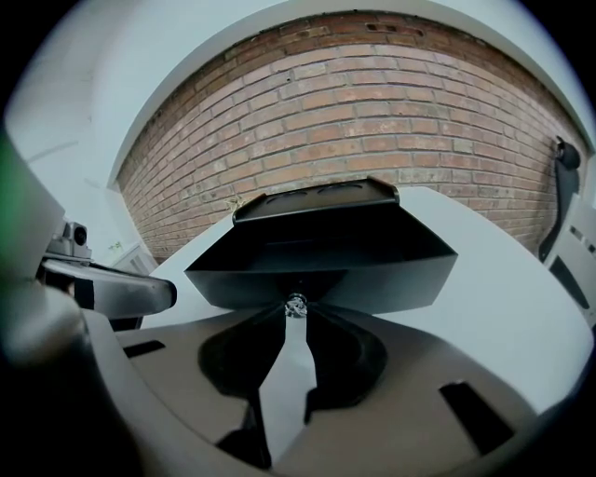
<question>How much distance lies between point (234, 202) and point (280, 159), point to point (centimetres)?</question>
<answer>That's roughly 23.2 cm.</answer>
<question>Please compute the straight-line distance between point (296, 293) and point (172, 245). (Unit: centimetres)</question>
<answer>Somewhere around 132.7 cm.</answer>
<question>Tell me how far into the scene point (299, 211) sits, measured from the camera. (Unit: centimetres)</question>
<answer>The camera is 19.2 cm from point (299, 211).</answer>
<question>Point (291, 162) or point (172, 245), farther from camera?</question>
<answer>The more distant is point (172, 245).</answer>
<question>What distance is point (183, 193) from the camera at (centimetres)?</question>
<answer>Looks like 64.3 cm.</answer>
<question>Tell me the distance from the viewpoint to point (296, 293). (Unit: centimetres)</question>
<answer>It's roughly 11.6 cm from the lens.</answer>
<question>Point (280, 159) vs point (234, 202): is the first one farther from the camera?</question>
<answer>Yes.</answer>
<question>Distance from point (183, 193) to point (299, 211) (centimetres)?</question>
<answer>Looks like 82.4 cm.</answer>
